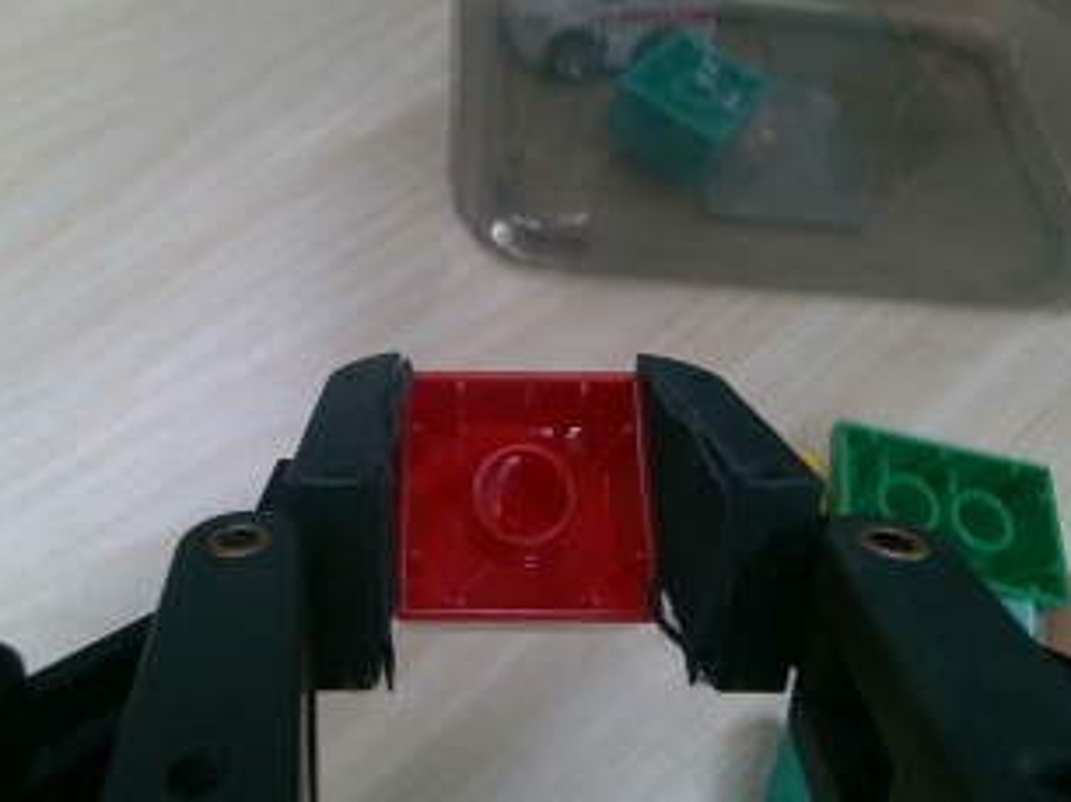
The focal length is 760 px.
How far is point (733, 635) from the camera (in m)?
0.078
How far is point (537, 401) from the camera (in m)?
0.109
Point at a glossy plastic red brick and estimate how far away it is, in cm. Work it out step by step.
Location: (519, 495)
Opposite edges: (526, 372), (526, 618)
Size in the image = 618 - 372 = 246 px
Physical size ≈ 3.4 cm
Depth = focal length · physical size / size in the image = 760 · 3.4 / 246 = 10.5 cm
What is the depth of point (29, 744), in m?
0.061
